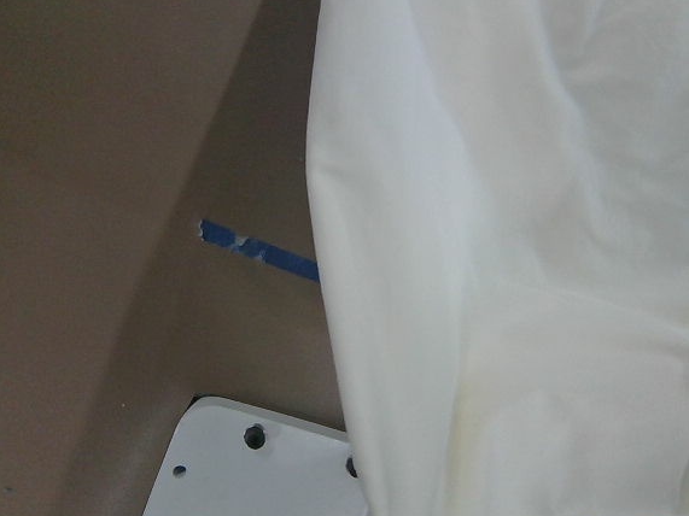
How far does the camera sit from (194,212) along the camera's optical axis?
11.31 inches

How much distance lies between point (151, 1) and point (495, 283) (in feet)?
0.765

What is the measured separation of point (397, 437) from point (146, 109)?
197 mm

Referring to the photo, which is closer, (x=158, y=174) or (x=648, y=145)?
(x=158, y=174)

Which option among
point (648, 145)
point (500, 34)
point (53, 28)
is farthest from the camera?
point (648, 145)

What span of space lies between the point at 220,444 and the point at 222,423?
0.011 m

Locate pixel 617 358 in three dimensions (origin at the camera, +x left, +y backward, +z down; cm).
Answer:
(-16.8, -34.5, 6.2)

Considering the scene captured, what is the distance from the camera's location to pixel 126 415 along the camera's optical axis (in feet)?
0.965

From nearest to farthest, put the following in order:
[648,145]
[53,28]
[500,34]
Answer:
[53,28] → [500,34] → [648,145]

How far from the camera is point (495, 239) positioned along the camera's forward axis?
0.319m

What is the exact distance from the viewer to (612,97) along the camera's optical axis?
32.4cm

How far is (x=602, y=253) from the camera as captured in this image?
1.115 feet

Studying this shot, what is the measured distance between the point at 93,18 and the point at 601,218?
295 mm

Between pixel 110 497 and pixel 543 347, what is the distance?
0.256m

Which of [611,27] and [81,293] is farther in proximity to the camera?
[611,27]

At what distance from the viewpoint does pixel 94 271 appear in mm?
281

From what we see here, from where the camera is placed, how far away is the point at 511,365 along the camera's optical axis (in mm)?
325

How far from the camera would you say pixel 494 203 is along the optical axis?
316 mm

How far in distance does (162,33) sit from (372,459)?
22.0 centimetres

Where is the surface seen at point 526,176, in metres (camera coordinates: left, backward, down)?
(-0.103, -0.319, -0.046)

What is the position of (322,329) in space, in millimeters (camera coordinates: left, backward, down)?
(12, -310, 40)

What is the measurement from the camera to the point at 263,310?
0.302 m

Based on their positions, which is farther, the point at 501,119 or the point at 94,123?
the point at 501,119
